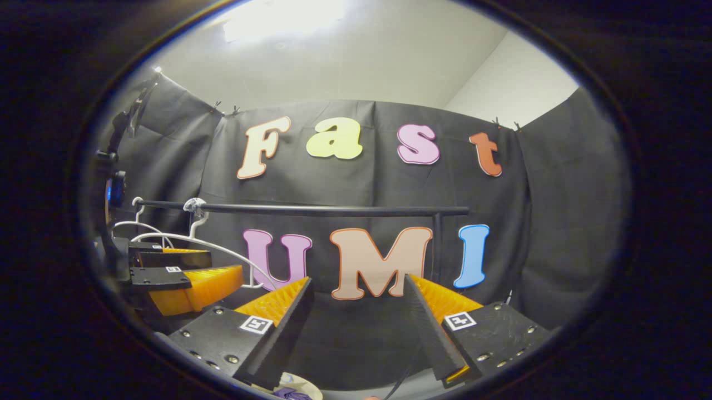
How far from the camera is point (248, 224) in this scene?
24.64 inches

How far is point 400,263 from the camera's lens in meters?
0.567

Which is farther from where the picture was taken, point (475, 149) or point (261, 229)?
point (475, 149)

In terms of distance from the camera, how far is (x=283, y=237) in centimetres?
59.5

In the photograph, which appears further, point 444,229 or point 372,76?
point 372,76

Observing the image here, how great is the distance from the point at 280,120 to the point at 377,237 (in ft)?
2.672

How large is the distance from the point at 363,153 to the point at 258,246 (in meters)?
0.599

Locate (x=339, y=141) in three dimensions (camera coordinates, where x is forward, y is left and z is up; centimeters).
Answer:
(72.5, 7.7, 31.2)

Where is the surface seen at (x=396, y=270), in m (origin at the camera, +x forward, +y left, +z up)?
(0.563, -0.136, -0.257)

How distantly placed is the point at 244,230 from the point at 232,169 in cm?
35.8

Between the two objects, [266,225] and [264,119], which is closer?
[266,225]

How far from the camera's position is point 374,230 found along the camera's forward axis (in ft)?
1.971

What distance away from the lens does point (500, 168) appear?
66.6 cm

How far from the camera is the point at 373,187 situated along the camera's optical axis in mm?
653

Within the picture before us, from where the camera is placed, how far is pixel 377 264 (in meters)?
0.565

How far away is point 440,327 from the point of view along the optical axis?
6.3 centimetres

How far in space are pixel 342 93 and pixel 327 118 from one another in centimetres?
39.0

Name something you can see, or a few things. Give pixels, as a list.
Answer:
- clothes [289, 394]
